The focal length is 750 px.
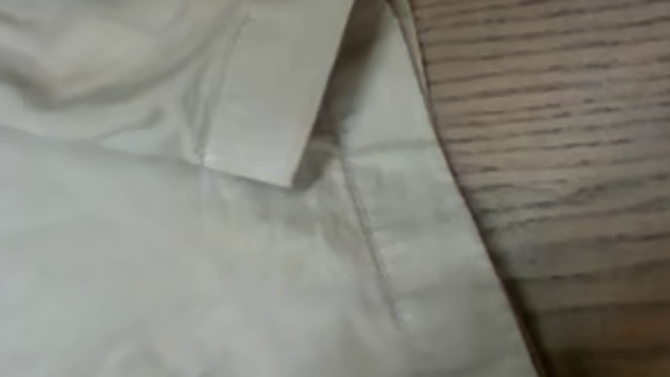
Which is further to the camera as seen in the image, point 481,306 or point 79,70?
point 79,70

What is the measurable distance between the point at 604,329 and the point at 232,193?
0.378 feet

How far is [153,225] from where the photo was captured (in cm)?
24.2

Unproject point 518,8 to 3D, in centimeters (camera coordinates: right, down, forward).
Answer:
(5.1, -4.9, 21.2)

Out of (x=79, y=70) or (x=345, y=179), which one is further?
(x=79, y=70)

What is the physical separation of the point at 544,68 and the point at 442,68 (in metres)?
0.03

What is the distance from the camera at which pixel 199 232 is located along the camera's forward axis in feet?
0.78

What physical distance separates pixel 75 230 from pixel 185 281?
0.04 meters

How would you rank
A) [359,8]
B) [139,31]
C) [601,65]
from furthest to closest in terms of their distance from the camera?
[139,31], [359,8], [601,65]

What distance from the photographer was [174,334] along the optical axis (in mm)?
237

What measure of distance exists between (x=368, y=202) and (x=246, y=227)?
40mm

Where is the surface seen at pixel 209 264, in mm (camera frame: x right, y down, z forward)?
(-40, 24, 235)

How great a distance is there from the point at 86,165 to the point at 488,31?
13.6 centimetres

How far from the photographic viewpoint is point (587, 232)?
202 mm

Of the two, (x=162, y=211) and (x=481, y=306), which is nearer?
(x=481, y=306)

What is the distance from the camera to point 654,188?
0.20 metres

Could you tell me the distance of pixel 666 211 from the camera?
0.646ft

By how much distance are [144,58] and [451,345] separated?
0.13 m

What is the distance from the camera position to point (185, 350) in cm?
23.5

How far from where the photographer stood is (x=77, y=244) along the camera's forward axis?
0.25 meters

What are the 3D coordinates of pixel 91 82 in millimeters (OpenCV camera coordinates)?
(-82, -35, 253)

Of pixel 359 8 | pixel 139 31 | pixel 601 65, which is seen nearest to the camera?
pixel 601 65

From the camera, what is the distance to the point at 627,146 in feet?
0.66
